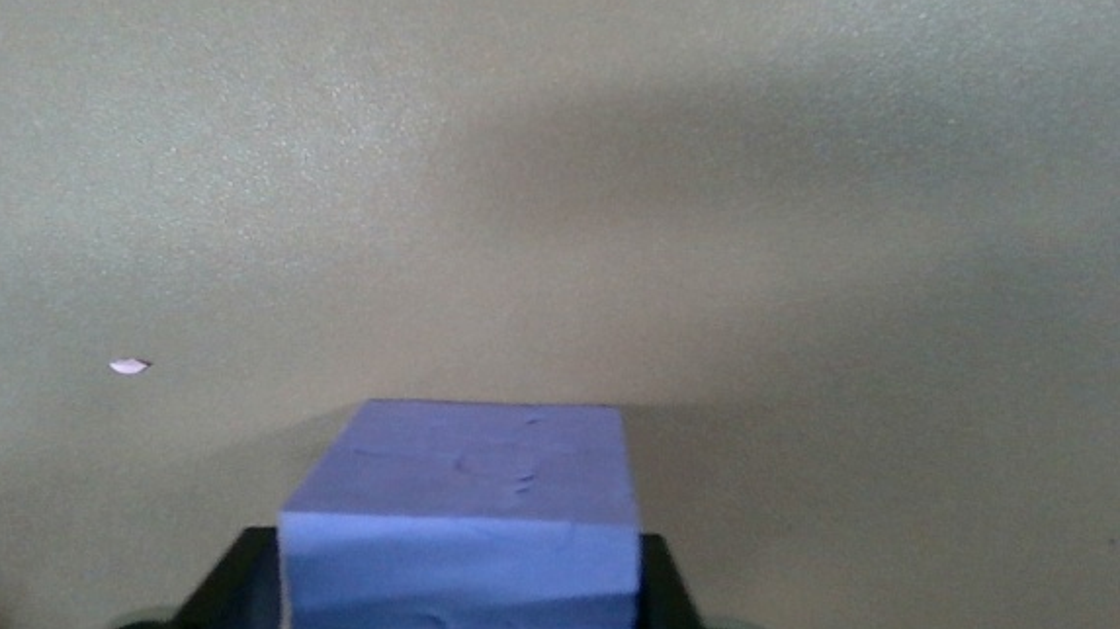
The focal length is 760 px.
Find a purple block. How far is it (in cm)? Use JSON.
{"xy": [462, 534], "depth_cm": 12.6}
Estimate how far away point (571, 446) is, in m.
0.159
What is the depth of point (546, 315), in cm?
18.1
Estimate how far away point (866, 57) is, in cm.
16.6
